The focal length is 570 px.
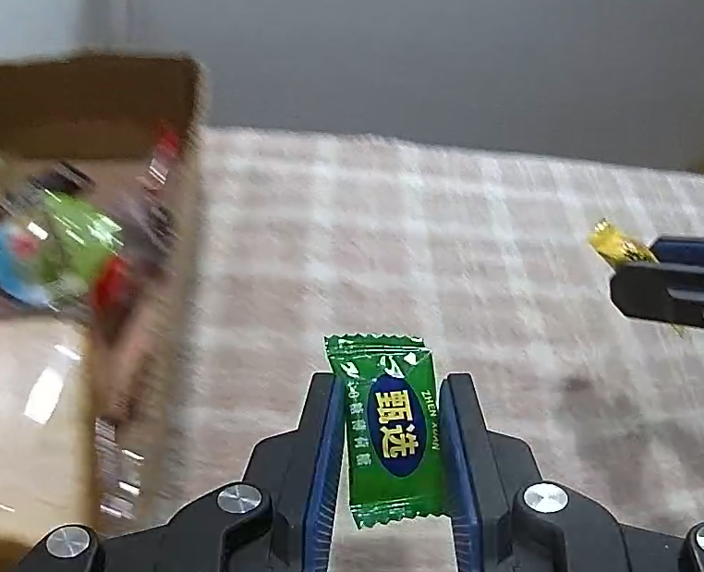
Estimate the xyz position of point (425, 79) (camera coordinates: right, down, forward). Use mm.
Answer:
(98, -281, 736)

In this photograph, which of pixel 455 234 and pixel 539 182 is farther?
pixel 539 182

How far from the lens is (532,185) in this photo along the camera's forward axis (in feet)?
1.06

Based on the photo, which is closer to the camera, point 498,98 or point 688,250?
point 688,250

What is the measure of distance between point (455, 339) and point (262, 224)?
10.8 cm

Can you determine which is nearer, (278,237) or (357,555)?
(357,555)

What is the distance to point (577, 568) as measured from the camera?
0.06m

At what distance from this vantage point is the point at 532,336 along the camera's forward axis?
0.803ft

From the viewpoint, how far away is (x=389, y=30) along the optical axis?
0.68 metres

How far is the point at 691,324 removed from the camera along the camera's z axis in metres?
0.15

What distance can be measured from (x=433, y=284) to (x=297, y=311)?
0.07 meters

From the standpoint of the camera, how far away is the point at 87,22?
58.2 cm

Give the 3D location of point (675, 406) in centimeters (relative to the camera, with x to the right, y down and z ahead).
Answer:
(14.5, 5.7, 22.4)

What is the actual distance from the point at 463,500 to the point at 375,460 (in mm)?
37

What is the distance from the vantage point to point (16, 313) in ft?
0.56

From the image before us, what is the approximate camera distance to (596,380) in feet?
0.76

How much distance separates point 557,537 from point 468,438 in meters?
0.03

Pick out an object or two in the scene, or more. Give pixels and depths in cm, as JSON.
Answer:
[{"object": "checked desk", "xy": [588, 369], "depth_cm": 23.5}]
